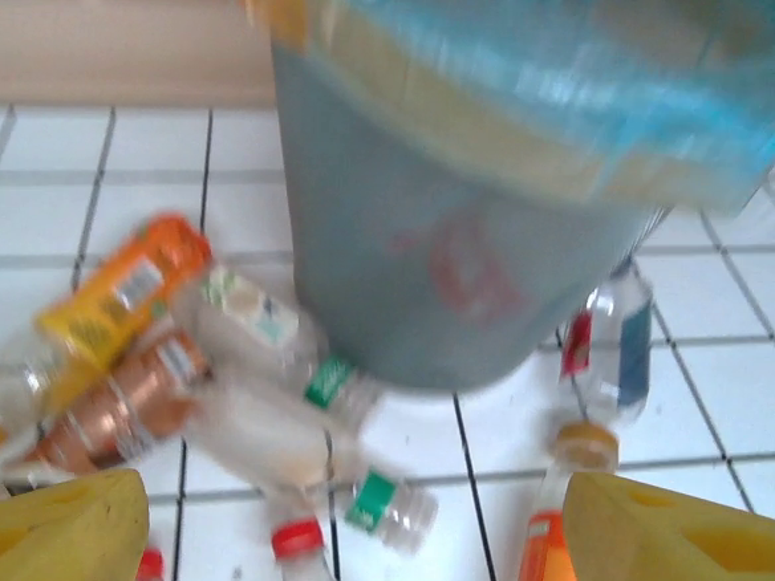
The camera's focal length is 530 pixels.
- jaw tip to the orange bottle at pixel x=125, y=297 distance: 31 cm
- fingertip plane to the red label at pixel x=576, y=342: 27 cm
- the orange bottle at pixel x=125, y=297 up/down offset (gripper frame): down: 8 cm
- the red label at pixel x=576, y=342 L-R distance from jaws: right: 17 cm
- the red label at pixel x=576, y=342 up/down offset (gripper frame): down: 13 cm
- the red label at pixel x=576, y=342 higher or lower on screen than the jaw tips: higher
